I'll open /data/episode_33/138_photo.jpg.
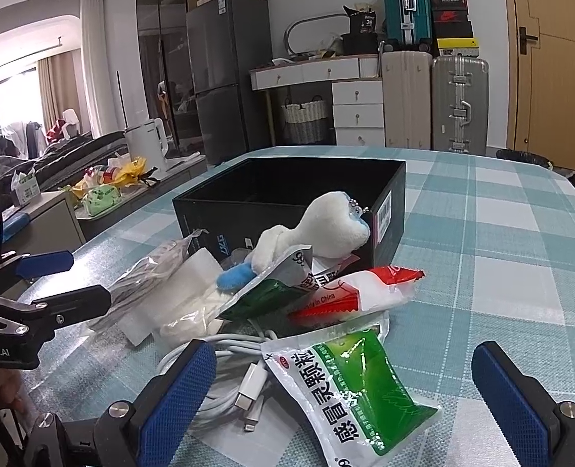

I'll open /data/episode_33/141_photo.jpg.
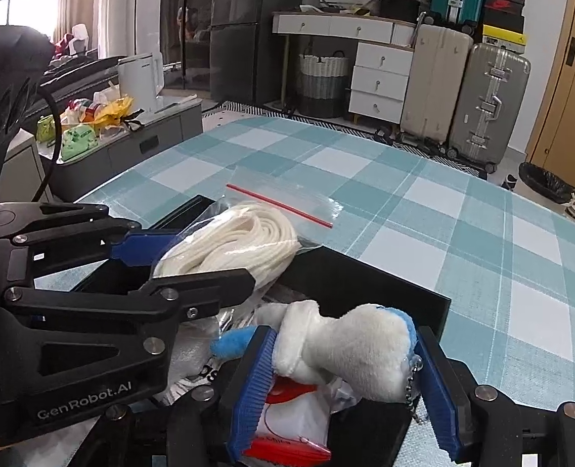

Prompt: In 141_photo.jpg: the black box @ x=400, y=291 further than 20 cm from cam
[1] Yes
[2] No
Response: 2

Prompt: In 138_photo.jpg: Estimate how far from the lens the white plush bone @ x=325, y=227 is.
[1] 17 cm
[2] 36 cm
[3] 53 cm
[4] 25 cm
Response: 1

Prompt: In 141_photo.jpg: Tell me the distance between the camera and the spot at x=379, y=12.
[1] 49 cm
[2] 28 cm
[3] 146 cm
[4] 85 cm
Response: 3

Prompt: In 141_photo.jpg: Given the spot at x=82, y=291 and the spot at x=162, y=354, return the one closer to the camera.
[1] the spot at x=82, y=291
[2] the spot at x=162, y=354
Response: 2

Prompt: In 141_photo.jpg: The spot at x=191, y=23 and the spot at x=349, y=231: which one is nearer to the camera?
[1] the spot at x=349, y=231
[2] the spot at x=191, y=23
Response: 1

